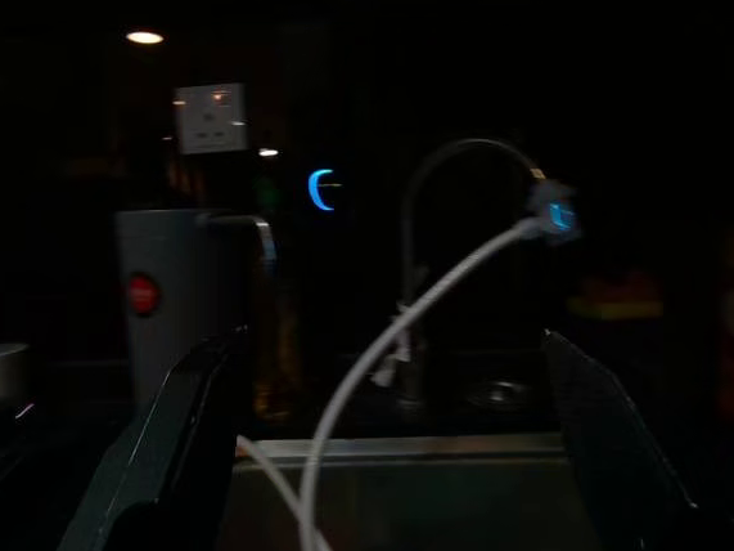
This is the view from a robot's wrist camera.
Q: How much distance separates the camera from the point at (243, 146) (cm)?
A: Around 61.4 cm
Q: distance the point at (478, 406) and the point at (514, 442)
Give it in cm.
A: Around 5.7 cm
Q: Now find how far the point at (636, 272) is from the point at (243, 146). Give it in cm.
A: Around 48.3 cm
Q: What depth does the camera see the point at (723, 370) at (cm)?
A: Around 52.2 cm
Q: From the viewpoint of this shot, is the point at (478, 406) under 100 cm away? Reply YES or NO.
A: YES
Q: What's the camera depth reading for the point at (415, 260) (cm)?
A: Around 59.1 cm
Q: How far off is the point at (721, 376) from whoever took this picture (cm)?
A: Around 52.5 cm
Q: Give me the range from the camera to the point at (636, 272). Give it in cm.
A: Around 59.3 cm
